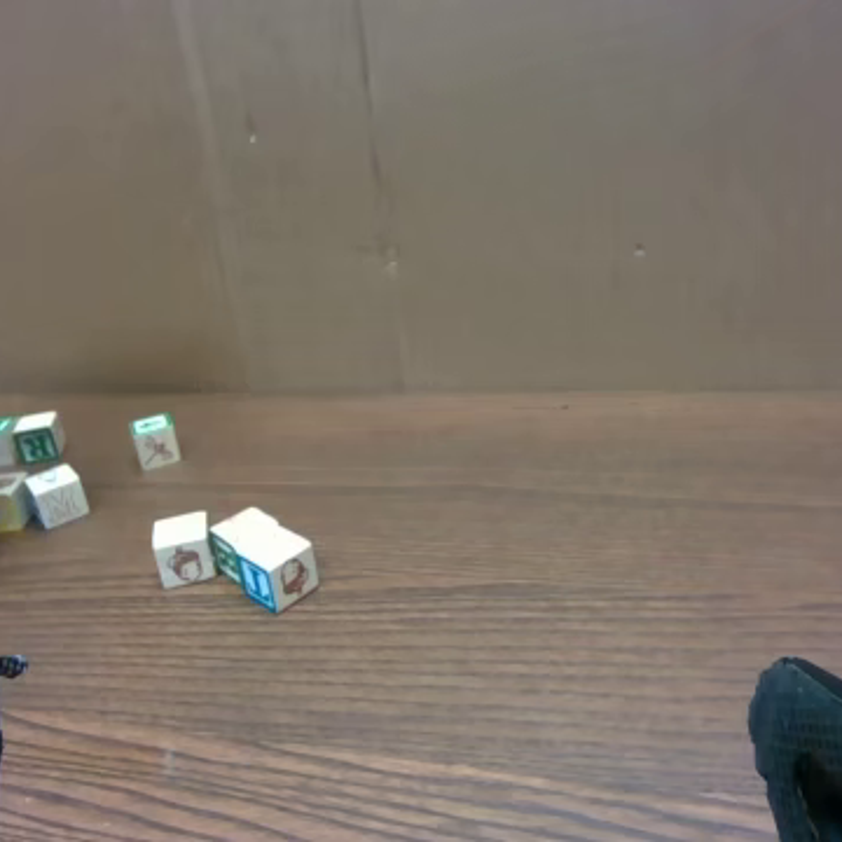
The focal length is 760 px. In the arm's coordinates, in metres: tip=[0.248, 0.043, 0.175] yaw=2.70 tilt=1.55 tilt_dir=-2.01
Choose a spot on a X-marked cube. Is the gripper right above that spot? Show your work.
X-marked cube: at (178, 534)
Where the gripper would land: below the image
Gap right in the image ≈ -0.141 m
Gap up in the image ≈ 0.292 m
Image right, in the arm's axes = (cos(yaw), sin(yaw)) = (cos(2.70), sin(2.70)) = (-0.904, 0.427)
Image up, in the arm's axes = (-sin(yaw), cos(yaw)) = (-0.427, -0.904)
Move = gap right × image right + gap up × image up = -0.141 × (-0.904, 0.427) + 0.292 × (-0.427, -0.904) = (0.003, -0.324) m
Goal = tip + move = (0.248, 0.043) + (0.003, -0.324) = (0.251, -0.281) m
Length of the move = √(0.003² + (-0.324)²) = 0.324 m
Lined up (within 0.02 m)? 0.324 ≥ 0.02, so no
